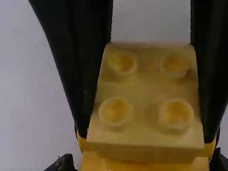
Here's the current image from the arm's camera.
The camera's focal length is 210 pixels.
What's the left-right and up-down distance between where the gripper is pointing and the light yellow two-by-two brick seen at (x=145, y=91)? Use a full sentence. The sideways and vertical offset from the gripper's axis to the light yellow two-by-two brick seen at (x=145, y=91) is 0.2 centimeters right and 4.2 centimeters up.
